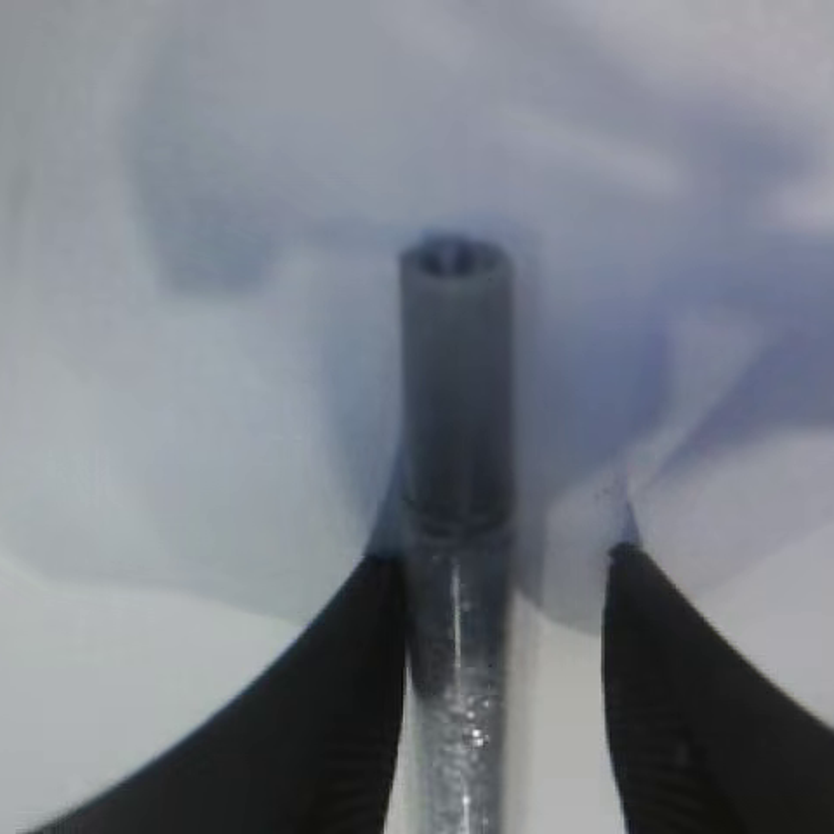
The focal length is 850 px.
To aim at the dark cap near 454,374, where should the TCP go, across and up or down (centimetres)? 0.6cm to the left; 3.8cm up
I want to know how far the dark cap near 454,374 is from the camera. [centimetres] 10.0cm
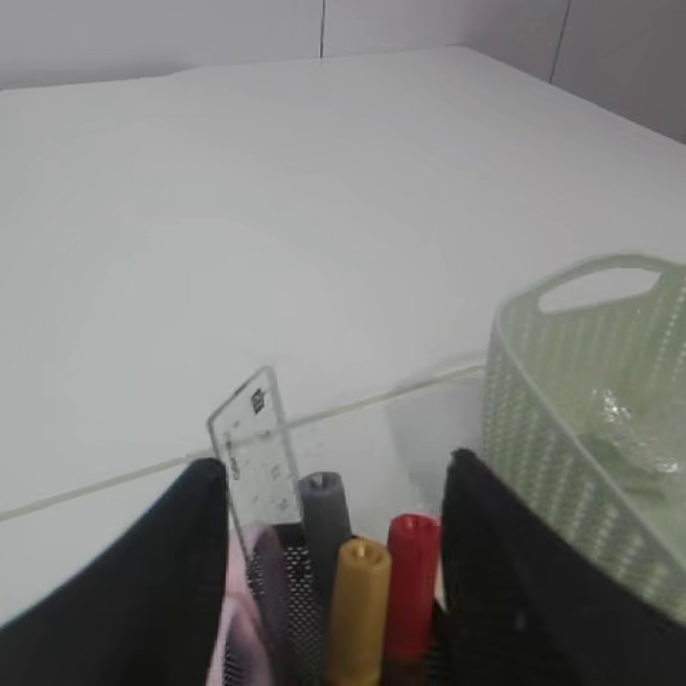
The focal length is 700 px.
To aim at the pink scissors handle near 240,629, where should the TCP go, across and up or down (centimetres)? 2.1cm to the left; 5.0cm down
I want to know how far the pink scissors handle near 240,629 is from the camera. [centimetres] 16.1cm
